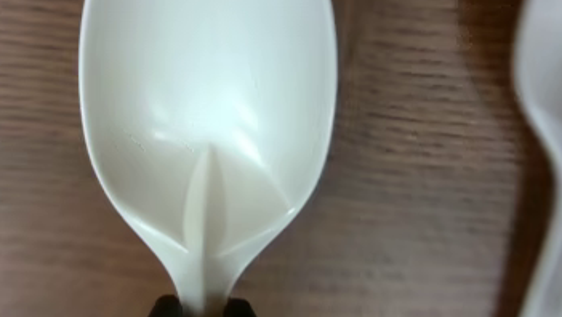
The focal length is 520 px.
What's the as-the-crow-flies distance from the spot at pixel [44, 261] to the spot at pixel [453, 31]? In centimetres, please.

8.9 cm

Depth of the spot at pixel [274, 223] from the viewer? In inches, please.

3.6 in

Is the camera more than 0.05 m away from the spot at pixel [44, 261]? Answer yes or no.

yes

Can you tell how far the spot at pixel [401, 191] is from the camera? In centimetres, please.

10.5 cm

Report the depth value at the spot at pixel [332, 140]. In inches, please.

3.9 in

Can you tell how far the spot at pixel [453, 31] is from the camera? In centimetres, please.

9.6 cm

